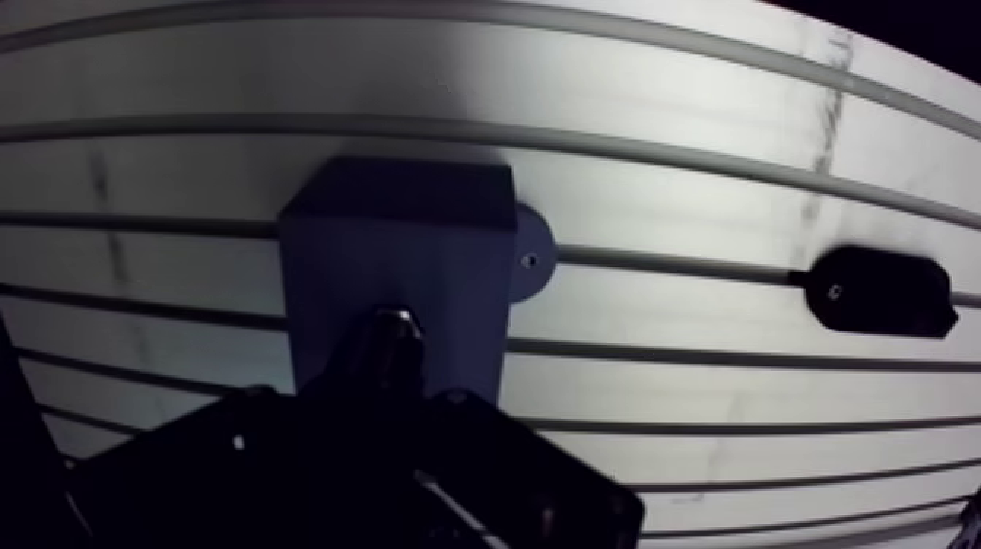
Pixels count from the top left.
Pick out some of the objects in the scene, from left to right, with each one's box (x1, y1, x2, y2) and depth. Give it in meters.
black plastic bracket: [279, 158, 556, 402], 0.167 m
black plastic bracket: [791, 245, 958, 339], 0.234 m

